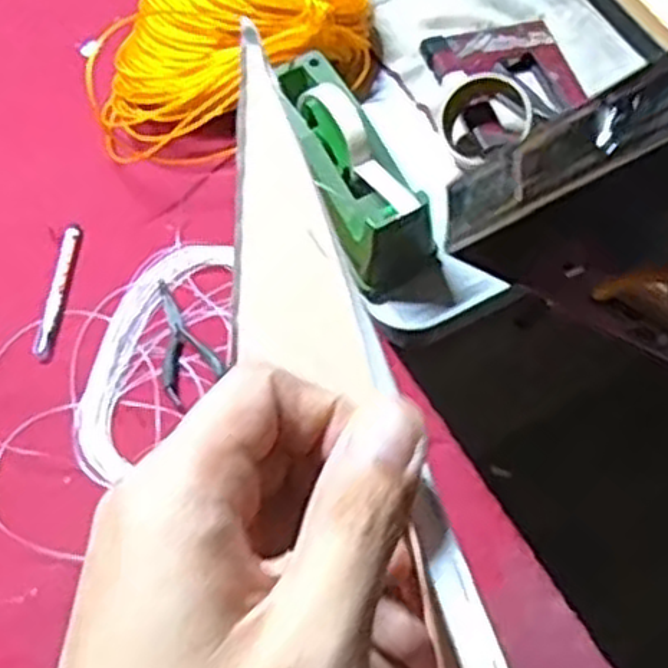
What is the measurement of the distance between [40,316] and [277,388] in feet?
2.014

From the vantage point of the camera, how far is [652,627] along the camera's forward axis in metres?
1.368

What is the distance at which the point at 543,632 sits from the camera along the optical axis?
65.8 centimetres

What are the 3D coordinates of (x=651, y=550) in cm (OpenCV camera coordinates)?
(47.0, 32.1, 141.0)

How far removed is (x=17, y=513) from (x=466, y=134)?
512mm

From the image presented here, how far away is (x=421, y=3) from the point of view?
98.8 centimetres

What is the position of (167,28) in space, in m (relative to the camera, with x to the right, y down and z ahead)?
(-0.158, -0.290, 0.884)

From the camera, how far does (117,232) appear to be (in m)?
0.843

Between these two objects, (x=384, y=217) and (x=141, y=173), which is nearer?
(x=384, y=217)

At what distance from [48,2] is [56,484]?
1.778ft

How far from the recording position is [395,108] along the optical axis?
916 mm

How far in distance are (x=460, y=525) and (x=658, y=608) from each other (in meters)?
0.829

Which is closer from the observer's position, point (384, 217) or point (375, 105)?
point (384, 217)

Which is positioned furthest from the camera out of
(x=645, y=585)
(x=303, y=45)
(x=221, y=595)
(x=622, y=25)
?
(x=645, y=585)

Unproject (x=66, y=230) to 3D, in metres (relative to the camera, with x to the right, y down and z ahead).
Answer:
(-0.239, -0.092, 0.836)

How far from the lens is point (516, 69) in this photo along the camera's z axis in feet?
3.007

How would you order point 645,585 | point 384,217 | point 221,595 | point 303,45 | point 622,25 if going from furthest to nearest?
point 645,585, point 622,25, point 303,45, point 384,217, point 221,595

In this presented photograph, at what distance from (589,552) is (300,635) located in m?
1.304

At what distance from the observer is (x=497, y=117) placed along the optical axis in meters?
0.884

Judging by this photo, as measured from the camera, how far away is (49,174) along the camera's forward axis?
883mm

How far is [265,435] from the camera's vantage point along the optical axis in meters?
0.229

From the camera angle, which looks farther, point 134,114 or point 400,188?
point 134,114

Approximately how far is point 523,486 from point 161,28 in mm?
883
